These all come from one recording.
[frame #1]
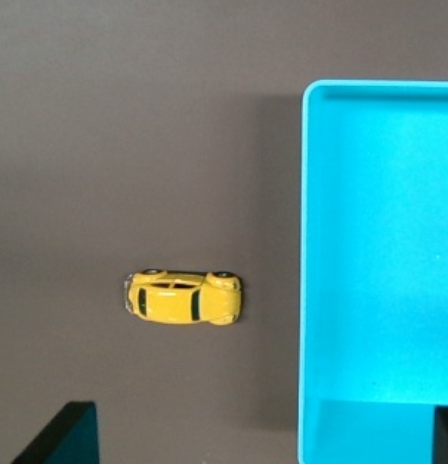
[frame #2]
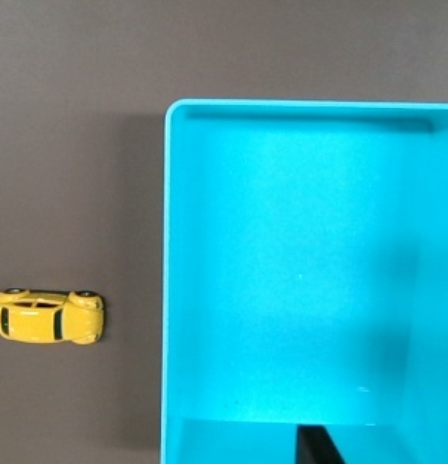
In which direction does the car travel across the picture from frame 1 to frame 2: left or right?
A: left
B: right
A
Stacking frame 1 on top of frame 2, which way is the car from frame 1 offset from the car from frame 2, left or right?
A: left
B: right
B
